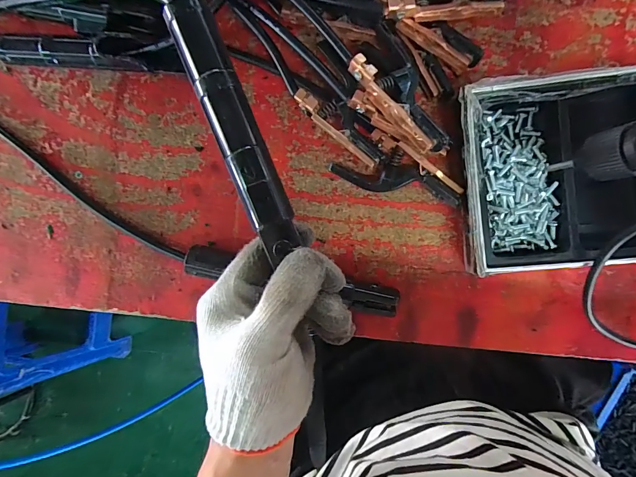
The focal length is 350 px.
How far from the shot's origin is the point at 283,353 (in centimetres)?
20.8

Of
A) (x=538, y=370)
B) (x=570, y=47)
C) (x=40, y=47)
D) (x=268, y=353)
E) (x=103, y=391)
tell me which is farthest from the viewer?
(x=103, y=391)

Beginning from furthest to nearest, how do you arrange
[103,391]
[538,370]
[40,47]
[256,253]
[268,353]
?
[103,391], [538,370], [40,47], [256,253], [268,353]

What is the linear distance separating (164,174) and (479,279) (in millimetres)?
320

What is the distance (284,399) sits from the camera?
0.212 m

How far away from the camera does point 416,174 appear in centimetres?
30.4

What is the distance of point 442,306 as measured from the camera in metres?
0.324

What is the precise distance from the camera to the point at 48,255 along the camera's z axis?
0.375 m

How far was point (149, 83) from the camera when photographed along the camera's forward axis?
1.168ft

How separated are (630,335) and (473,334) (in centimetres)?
13.9

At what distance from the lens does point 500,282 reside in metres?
0.314

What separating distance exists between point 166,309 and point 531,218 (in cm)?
35.0

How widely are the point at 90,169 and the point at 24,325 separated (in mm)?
1149

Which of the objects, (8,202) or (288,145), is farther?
(8,202)

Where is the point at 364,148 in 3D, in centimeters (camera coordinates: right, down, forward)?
(4.1, -7.9, 30.3)

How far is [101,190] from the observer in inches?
14.34

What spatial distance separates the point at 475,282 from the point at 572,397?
0.191m

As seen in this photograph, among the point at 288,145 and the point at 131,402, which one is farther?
the point at 131,402

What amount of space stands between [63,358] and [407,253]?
101.5 centimetres

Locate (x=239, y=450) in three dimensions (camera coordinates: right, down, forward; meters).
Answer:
(-0.047, 0.127, 0.217)

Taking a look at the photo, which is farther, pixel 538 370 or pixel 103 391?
pixel 103 391

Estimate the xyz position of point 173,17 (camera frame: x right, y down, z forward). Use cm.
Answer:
(-9.2, -14.2, 22.5)

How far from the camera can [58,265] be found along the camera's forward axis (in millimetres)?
375
